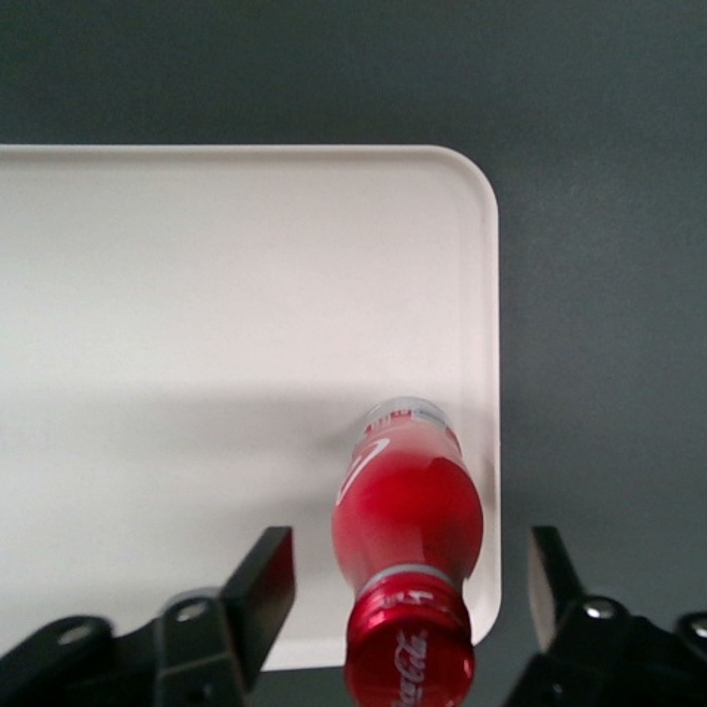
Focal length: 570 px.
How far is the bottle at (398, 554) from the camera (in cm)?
17.9
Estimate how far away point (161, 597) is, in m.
0.29
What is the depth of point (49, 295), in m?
0.28
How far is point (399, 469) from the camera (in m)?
0.19
